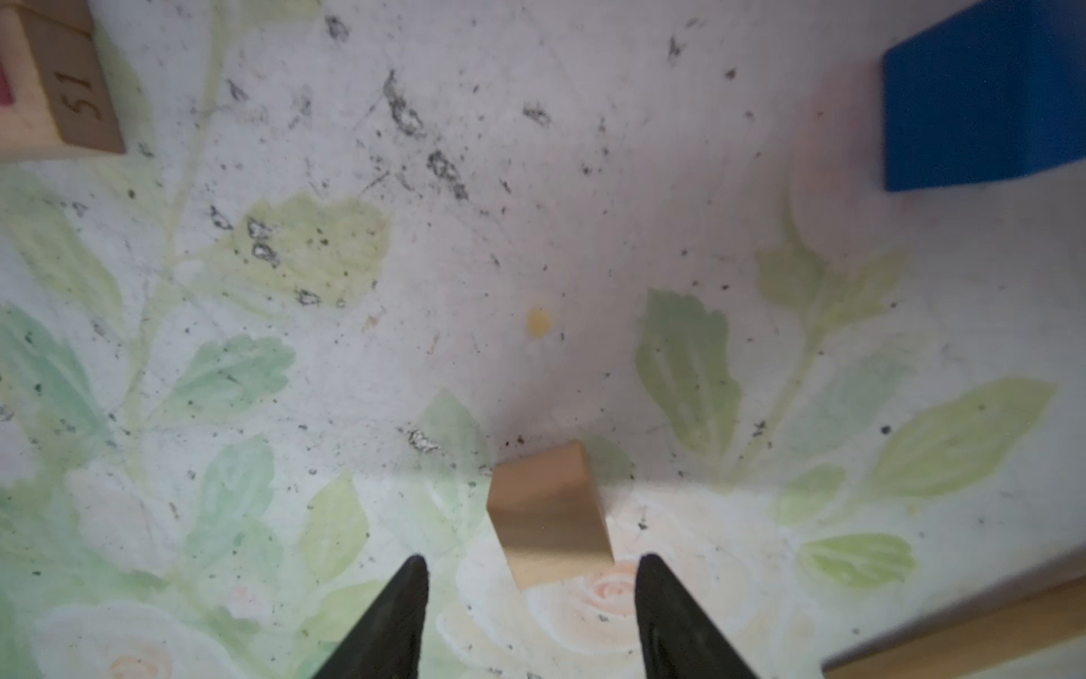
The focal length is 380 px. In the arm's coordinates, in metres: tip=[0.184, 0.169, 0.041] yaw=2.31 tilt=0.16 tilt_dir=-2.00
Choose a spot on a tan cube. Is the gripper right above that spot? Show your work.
Tan cube: at (544, 510)
Going straight down, the gripper lands at: (530, 539)
Gap right in the image ≈ 0.004 m
Gap up in the image ≈ 0.009 m
Image right, in the arm's axes = (cos(yaw), sin(yaw)) = (cos(2.31), sin(2.31)) = (-0.674, 0.739)
Image up, in the arm's axes = (-sin(yaw), cos(yaw)) = (-0.739, -0.674)
Move = gap right × image right + gap up × image up = 0.004 × (-0.674, 0.739) + 0.009 × (-0.739, -0.674) = (-0.009, -0.003) m
Target = tip + move = (0.184, 0.169) + (-0.009, -0.003) = (0.175, 0.166) m
Length of the move = √((-0.009)² + (-0.003)²) = 0.009 m
Lined up (within 0.02 m)? 0.009 < 0.02, so yes
